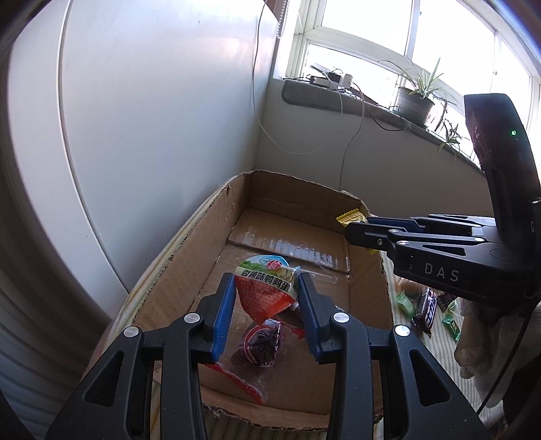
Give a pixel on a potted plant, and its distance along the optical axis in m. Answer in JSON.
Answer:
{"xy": [414, 105], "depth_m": 0.477}

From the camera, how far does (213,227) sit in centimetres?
20.5

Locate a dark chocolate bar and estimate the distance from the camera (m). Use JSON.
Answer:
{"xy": [425, 308], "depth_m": 0.184}

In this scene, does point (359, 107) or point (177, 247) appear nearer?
point (177, 247)

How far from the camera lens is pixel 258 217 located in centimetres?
28.5

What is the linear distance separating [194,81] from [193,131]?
7.0 centimetres

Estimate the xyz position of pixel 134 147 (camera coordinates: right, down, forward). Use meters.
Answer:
(-0.119, -0.070, 0.150)

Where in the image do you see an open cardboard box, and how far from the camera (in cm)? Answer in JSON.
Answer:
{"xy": [189, 250], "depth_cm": 16.4}

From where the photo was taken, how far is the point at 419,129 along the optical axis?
49.2 cm

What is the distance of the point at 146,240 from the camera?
0.689 feet

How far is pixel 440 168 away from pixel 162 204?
83.7 centimetres

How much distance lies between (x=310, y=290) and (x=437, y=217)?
13.5 cm

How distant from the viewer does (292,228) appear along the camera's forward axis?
28.0 centimetres

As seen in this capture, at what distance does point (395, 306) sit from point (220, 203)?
0.787 feet

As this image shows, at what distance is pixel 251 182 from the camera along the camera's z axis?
0.914ft

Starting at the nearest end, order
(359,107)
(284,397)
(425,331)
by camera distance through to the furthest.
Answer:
(284,397) → (425,331) → (359,107)

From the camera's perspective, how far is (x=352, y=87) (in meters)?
0.534

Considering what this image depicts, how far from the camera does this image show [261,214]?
0.963 feet

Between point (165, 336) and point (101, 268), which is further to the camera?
point (101, 268)

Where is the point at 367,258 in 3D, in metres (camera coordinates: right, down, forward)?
(0.108, 0.036, 0.203)
